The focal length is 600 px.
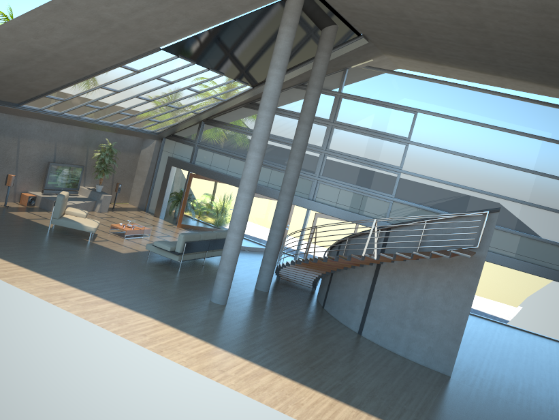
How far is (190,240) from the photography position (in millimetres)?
15694

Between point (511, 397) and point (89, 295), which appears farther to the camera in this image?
point (511, 397)

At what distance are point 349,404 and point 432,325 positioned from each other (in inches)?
147

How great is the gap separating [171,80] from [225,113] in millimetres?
4662

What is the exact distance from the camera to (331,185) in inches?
749

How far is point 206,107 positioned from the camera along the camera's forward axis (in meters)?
19.6

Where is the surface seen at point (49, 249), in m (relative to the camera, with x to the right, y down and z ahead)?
(-5.45, 0.94, 14.11)

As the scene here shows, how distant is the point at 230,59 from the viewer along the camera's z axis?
15.7 metres

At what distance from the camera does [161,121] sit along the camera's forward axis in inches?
798

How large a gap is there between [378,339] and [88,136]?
12213 millimetres

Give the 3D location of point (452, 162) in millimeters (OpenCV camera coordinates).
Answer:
(5046, -1389, 17842)

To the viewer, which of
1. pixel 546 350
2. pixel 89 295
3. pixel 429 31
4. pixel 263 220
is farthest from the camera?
pixel 263 220

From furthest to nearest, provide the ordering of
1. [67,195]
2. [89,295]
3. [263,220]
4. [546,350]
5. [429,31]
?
[263,220], [546,350], [67,195], [429,31], [89,295]

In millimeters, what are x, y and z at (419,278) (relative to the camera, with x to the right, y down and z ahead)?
(2998, 1461, 13130)

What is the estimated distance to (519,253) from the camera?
17.5 metres

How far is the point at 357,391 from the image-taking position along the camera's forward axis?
10.6 m

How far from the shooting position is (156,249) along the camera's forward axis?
1570 cm

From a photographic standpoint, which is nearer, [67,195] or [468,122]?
[67,195]

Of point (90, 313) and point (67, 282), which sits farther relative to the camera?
point (67, 282)

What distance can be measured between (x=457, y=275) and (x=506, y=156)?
6.21m

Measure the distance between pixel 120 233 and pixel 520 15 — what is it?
12126mm

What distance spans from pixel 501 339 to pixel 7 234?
1354 cm

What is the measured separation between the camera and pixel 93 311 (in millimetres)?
10956
